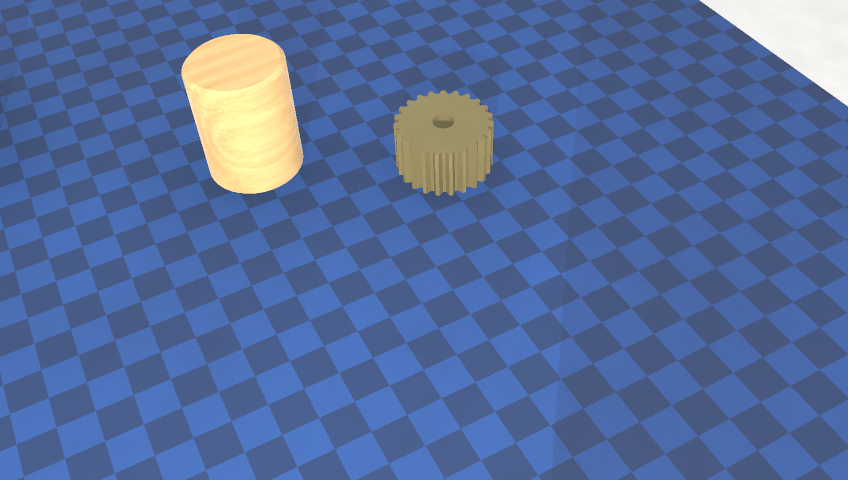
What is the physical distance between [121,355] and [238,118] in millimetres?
86

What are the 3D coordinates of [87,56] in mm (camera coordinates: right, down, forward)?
(-148, -81, 379)

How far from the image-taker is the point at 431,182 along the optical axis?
312 millimetres

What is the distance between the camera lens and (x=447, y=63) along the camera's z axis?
0.367m

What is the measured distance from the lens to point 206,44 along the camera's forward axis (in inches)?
11.83

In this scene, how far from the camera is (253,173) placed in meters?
0.308

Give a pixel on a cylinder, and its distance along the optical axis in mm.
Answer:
(244,112), 288 mm

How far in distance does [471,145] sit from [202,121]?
0.305 feet

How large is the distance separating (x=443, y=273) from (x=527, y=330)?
36 mm

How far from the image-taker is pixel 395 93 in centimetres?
35.4

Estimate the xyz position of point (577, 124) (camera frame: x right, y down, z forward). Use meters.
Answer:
(0.060, -0.045, 0.337)

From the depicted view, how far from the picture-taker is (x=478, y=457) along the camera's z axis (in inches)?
9.52

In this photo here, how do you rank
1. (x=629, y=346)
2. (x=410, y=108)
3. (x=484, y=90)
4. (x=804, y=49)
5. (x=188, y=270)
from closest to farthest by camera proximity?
(x=629, y=346)
(x=188, y=270)
(x=410, y=108)
(x=484, y=90)
(x=804, y=49)

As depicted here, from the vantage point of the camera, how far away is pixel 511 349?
266mm

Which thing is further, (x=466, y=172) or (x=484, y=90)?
(x=484, y=90)

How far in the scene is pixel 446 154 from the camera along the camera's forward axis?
0.983 feet

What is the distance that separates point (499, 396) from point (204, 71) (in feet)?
0.476

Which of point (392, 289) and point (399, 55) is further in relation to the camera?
point (399, 55)
